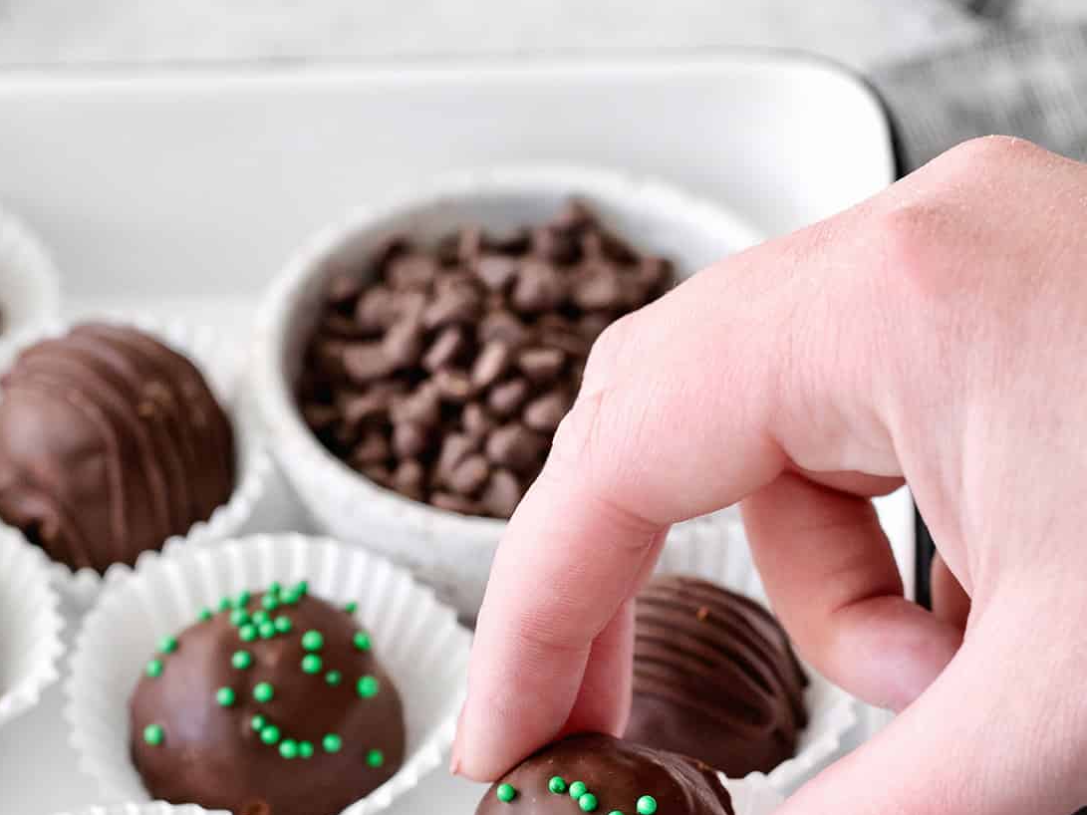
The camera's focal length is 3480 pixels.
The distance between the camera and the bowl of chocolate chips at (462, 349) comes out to 19.1 in.
